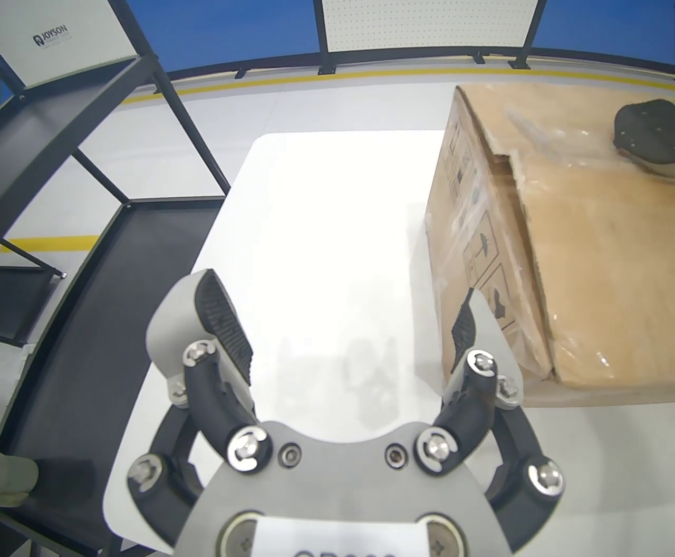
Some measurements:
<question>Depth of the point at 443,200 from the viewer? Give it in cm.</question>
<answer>25.2 centimeters or so.</answer>
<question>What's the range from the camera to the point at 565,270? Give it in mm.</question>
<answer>That's 113 millimeters.</answer>
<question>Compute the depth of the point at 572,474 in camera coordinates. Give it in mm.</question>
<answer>It's about 195 millimeters away.</answer>
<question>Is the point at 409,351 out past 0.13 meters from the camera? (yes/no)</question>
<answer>Yes.</answer>
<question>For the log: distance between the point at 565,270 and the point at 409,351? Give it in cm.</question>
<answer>My estimate is 17.3 centimeters.</answer>
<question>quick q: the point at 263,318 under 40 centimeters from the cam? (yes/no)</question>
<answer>Yes.</answer>
